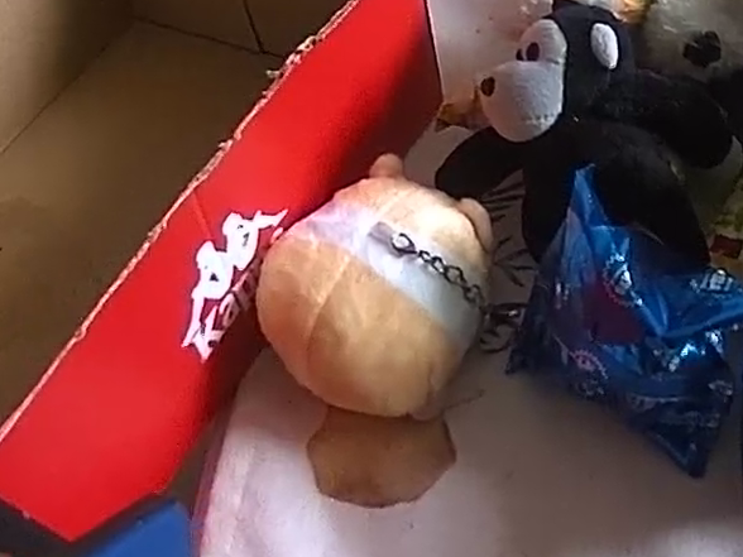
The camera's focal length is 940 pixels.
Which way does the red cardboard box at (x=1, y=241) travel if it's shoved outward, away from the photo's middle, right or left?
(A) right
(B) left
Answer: (B)
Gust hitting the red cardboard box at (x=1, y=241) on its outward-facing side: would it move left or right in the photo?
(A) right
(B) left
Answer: (A)
